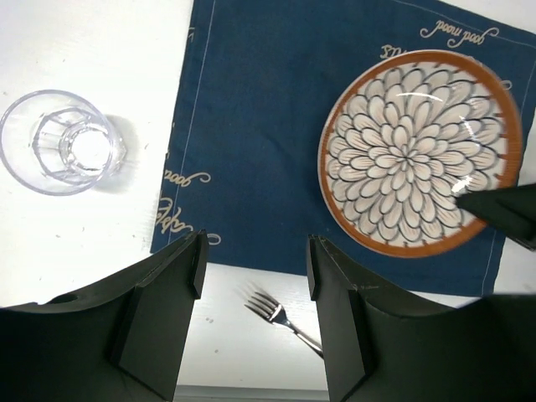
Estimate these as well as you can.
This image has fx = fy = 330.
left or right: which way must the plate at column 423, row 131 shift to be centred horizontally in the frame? Left.
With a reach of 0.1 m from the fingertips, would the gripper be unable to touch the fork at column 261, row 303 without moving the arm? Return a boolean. True
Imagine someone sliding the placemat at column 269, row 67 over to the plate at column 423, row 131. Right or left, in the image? Right.
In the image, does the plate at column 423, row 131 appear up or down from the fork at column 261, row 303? Up.
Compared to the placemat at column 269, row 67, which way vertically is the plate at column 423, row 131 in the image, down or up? Down.
